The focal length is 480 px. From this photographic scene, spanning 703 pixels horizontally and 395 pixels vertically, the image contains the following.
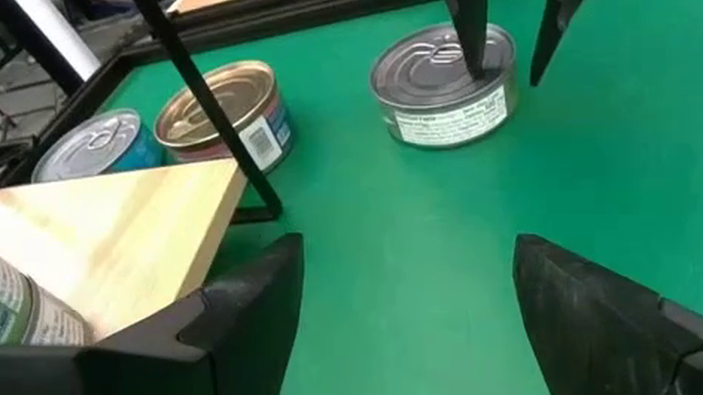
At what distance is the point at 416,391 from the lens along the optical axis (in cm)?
18.9

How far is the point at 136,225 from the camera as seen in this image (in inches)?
9.68

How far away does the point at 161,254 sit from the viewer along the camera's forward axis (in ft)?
0.740

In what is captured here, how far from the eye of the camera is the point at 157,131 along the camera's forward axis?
310mm

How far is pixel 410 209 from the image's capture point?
0.832 ft

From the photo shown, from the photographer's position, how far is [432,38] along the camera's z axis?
11.83 inches

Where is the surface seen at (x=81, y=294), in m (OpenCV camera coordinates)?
(-0.124, 0.044, 0.225)

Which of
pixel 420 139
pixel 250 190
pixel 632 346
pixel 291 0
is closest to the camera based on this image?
pixel 632 346

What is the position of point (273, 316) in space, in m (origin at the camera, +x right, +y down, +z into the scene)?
(-0.014, 0.020, 0.085)

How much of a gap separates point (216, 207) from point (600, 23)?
10.51 inches

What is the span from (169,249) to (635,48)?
0.927 feet

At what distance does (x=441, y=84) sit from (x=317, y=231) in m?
0.107

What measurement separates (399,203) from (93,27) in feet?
12.189

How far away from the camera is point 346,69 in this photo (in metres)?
0.374

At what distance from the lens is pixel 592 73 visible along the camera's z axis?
0.909ft

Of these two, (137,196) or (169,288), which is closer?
(169,288)

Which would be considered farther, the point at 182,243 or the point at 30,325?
the point at 182,243

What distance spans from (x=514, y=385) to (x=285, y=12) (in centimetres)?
39.4

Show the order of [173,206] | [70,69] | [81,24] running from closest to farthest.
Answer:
[173,206] < [70,69] < [81,24]

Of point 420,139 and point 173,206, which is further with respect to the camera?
point 420,139

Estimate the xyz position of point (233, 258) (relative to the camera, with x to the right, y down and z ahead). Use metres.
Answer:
(-0.067, 0.034, 0.274)

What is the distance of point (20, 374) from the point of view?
0.118 feet
